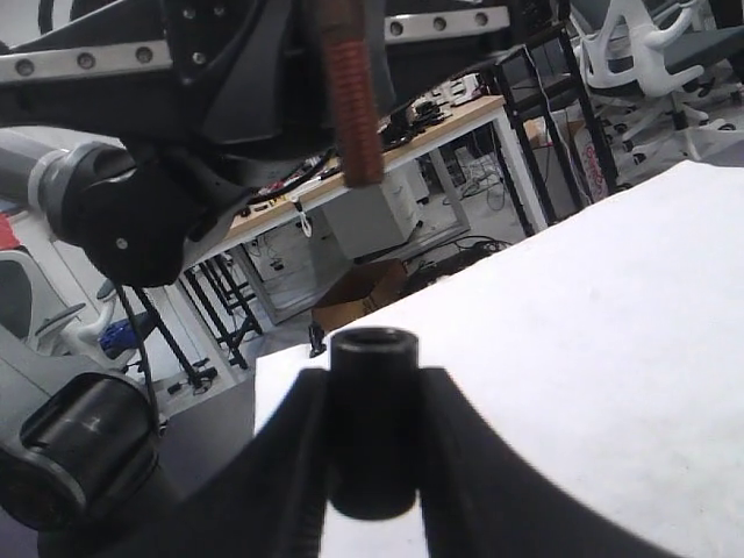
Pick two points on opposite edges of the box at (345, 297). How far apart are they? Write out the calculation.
Physical size ≈ 40.5 cm
Endpoints: (312, 313), (405, 269)
Apparent size = √((405 − 312)² + (313 − 269)²) = 103 px
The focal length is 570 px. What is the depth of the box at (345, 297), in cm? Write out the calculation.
Depth = focal length × physical size / apparent size = 570 × 40.5 / 103 = 224.1 cm
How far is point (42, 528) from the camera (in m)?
0.376
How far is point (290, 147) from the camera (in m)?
0.181
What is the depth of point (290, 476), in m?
0.077
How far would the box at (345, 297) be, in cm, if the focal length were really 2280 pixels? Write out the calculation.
Depth = focal length × physical size / apparent size = 2280 × 40.5 / 103 = 896.5 cm
